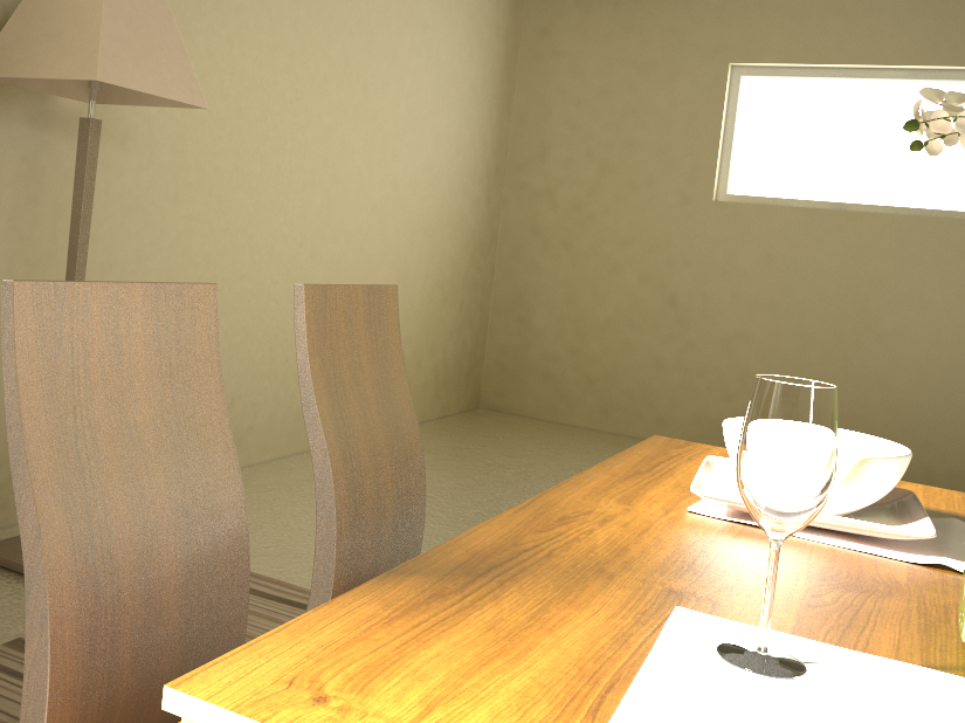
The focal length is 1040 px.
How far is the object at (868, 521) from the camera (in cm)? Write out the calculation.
Opposite edges: (691, 482), (933, 526)
Actual span ≈ 32.9 cm
Apparent span = √((933 − 691)² + (526 − 482)²) = 246 px
Depth = focal length × actual span ÷ apparent span = 1040 × 32.9 ÷ 246 = 139.1 cm
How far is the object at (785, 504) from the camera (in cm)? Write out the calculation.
Opposite edges: (798, 377), (756, 673)
Actual span ≈ 24.3 cm
Apparent span = √((798 − 756)² + (673 − 377)²) = 299 px
Depth = focal length × actual span ÷ apparent span = 1040 × 24.3 ÷ 299 = 84.5 cm
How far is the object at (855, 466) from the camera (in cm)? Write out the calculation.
Opposite edges: (723, 440), (910, 460)
Actual span ≈ 25.2 cm
Apparent span = √((910 − 723)² + (460 − 440)²) = 188 px
Depth = focal length × actual span ÷ apparent span = 1040 × 25.2 ÷ 188 = 139.4 cm
